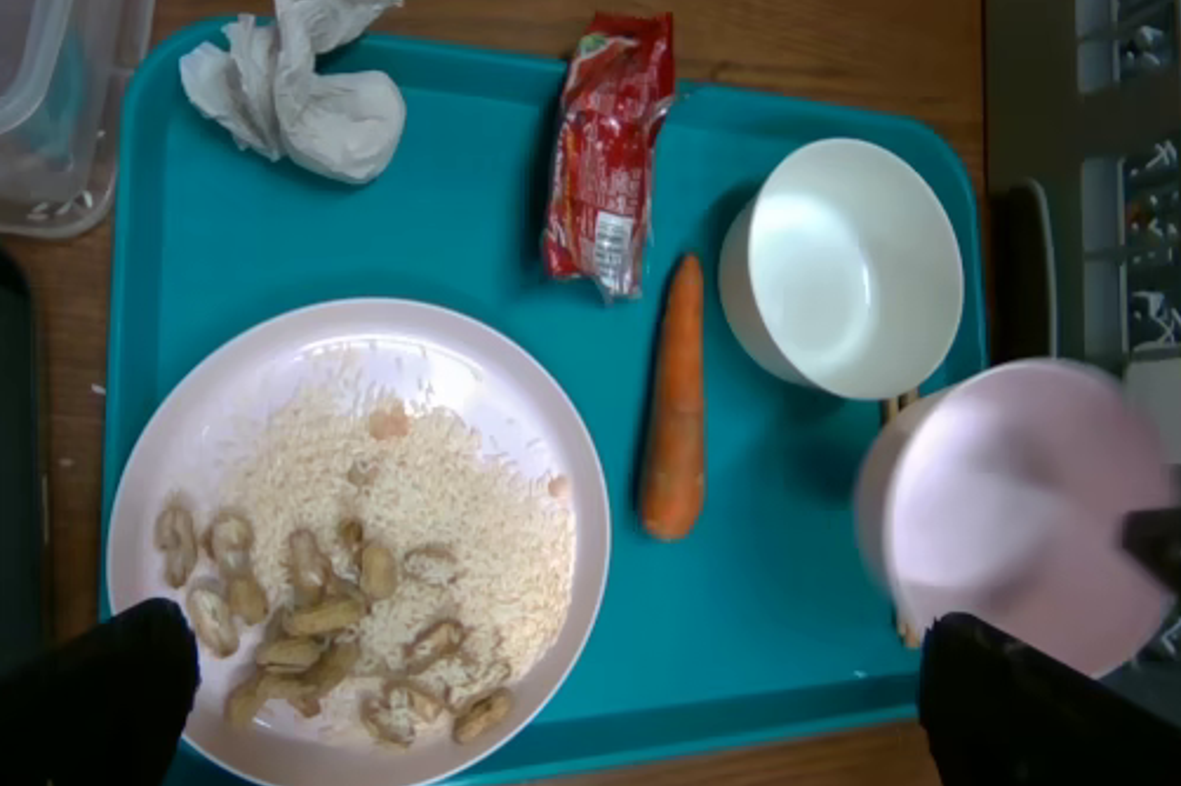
> Direction check: does moving the white plate @ (419, 347) to the bowl @ (843, 278) mean going left or right in the image?
Right
> For moving the red crinkled snack wrapper to the tray @ (742, 653), state the direction in the image: up or down.
Down
> Which is it in the photo: is the red crinkled snack wrapper to the left or to the right of the bowl @ (843, 278)?
Left
> I need the white plate @ (419, 347) at the tray @ (742, 653). Do I move it left or right in the picture?
Right
> As seen in the frame, should the white plate @ (419, 347) be carried up or down to reach the tray @ (742, 653)?
Down
